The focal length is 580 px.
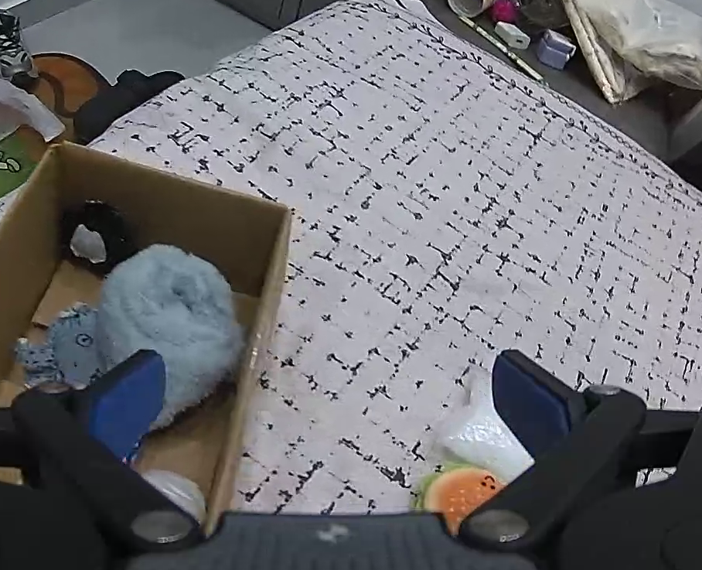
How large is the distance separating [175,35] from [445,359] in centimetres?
125.6

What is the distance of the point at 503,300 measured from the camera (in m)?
0.445

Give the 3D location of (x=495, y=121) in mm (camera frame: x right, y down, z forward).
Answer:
(156, -172, 586)

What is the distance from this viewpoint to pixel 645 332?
461 mm

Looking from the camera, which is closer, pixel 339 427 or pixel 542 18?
pixel 339 427

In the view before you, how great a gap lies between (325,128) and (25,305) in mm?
306

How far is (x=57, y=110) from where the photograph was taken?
1.049 m

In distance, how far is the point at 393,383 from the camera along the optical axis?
379 mm

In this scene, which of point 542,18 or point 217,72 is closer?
point 217,72

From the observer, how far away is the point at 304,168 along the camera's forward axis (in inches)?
18.54

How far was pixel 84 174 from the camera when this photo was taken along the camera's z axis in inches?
12.57

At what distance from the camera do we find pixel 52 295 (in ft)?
1.134

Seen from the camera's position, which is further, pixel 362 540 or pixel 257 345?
pixel 257 345

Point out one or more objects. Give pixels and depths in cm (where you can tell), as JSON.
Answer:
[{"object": "clear plastic bag", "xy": [480, 436]}, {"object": "fluffy light-blue soft toy", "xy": [171, 320], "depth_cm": 28.7}, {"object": "cardboard box", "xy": [260, 293]}, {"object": "bed", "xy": [453, 185], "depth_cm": 51.3}]

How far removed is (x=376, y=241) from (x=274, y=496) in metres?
0.211

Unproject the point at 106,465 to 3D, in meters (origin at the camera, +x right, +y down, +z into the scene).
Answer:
(-0.034, 0.026, 0.072)

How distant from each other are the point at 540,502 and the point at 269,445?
29.2 centimetres

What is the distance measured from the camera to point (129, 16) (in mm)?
1319
